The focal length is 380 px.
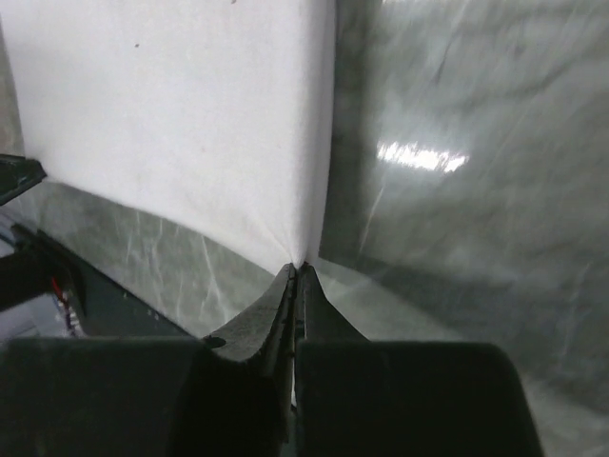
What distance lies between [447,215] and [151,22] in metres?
0.15

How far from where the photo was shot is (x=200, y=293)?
0.25 m

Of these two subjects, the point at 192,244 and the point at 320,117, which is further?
the point at 192,244

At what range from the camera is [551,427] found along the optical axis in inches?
5.00

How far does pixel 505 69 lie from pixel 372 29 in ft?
0.14

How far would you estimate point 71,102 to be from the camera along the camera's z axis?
0.23m

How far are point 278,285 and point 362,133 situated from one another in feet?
0.20

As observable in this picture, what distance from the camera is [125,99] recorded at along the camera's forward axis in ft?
0.66

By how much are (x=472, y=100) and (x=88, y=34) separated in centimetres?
20.7

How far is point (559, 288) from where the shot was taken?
0.360 ft

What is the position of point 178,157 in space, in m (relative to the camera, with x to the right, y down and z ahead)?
(-0.068, -0.035, 0.190)

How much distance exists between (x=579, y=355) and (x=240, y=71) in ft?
0.50

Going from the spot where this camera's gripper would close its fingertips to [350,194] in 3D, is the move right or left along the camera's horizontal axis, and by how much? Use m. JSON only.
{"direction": "right", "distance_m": 0.020}

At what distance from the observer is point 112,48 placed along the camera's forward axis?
0.635 feet

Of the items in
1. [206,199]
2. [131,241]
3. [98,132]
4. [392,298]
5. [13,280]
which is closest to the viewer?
[392,298]

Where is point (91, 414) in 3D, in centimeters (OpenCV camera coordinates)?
(-1.8, 1.5, 3.0)

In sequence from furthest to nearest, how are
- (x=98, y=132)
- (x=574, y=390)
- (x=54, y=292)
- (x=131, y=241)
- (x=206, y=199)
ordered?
1. (x=54, y=292)
2. (x=131, y=241)
3. (x=98, y=132)
4. (x=206, y=199)
5. (x=574, y=390)

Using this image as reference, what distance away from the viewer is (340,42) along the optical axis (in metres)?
0.12

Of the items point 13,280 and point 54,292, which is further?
point 54,292

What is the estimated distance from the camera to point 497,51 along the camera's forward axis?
99mm

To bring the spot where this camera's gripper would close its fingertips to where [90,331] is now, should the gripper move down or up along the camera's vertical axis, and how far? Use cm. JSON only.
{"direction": "down", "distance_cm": 11.1}

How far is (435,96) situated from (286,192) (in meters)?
0.06

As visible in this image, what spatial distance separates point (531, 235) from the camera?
11.0 centimetres

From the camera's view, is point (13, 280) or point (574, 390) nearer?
point (574, 390)

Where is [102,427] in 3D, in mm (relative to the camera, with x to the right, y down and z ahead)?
(-17, 16, 29)

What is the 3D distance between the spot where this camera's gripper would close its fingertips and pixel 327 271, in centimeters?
2.3

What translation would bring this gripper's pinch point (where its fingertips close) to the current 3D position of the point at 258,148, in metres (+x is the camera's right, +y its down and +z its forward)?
(-0.017, -0.051, 0.004)
